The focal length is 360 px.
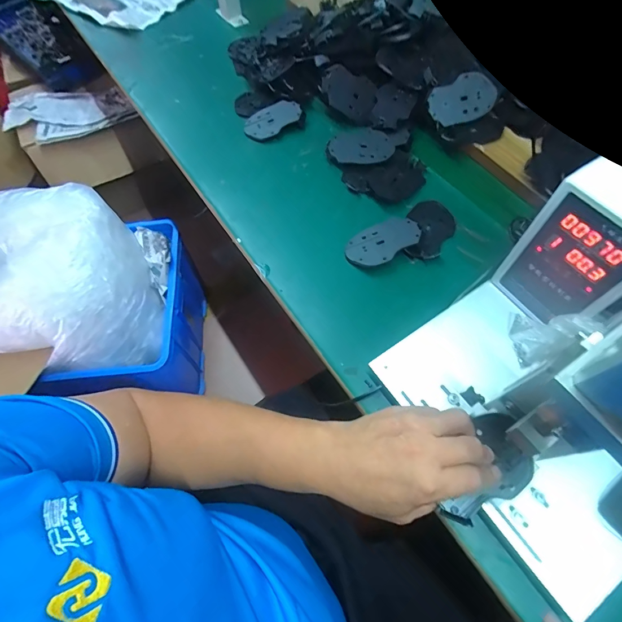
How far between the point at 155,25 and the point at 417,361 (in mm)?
1075

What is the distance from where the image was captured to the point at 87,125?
4.257ft

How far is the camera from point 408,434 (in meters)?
0.320

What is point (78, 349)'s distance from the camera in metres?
0.890

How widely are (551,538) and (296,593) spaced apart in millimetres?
250

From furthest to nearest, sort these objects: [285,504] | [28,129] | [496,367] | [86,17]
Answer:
1. [28,129]
2. [86,17]
3. [285,504]
4. [496,367]

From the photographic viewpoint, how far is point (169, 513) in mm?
255

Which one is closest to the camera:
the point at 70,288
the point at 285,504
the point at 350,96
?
the point at 285,504

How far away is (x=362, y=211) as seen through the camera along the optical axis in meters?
0.594

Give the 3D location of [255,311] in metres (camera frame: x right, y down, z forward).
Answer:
(-0.213, 0.003, 1.411)

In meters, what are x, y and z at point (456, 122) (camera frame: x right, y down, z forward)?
(0.258, -0.334, 0.645)

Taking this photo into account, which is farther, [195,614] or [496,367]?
[496,367]

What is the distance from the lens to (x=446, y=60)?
0.667m

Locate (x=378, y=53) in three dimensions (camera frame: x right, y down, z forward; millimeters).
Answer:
(128, -487, 689)

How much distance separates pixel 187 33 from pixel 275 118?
42.1cm

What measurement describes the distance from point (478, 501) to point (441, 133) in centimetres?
57.7

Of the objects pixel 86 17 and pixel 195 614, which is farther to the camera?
pixel 86 17

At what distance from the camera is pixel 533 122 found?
2.057 feet

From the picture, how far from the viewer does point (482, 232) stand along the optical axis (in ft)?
1.922

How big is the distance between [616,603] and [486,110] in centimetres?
69.8

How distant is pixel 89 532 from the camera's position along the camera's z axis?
7.86 inches

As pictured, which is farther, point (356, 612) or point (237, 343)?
point (237, 343)

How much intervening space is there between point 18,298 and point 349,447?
85.7 cm
